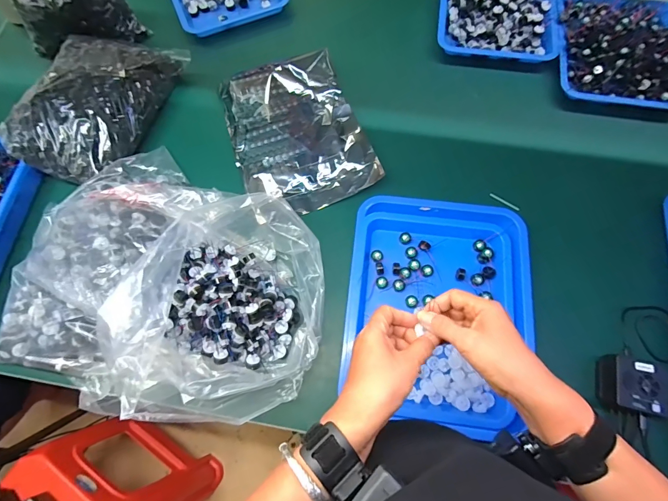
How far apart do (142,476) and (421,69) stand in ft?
4.979

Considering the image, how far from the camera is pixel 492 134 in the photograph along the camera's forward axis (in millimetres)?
817

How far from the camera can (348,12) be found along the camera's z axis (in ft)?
2.665

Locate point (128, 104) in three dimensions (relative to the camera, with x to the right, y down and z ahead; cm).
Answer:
(-39.9, -28.3, 69.5)

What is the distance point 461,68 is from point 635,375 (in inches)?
25.98

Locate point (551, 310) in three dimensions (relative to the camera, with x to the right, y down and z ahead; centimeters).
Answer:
(37.9, 10.5, 62.6)

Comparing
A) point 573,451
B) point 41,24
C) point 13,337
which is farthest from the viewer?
point 41,24

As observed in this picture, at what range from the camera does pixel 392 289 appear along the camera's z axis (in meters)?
0.622

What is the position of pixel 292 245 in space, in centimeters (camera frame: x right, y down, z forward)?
(-7.2, -0.8, 62.2)

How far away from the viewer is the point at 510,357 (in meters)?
0.324

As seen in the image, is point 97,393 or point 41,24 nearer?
point 97,393

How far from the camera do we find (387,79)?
0.850 meters

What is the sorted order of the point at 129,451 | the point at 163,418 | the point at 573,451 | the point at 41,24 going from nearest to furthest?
1. the point at 573,451
2. the point at 163,418
3. the point at 41,24
4. the point at 129,451

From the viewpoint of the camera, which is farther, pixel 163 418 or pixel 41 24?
pixel 41 24

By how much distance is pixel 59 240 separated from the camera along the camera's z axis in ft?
2.040

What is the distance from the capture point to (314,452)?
0.931 feet

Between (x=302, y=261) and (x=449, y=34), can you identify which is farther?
(x=449, y=34)

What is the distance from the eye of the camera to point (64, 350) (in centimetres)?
56.9

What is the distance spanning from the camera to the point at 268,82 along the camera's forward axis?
2.395 ft

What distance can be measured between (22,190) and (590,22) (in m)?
1.196

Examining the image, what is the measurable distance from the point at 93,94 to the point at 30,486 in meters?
0.855

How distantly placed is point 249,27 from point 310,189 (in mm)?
498

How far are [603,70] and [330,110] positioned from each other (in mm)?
557
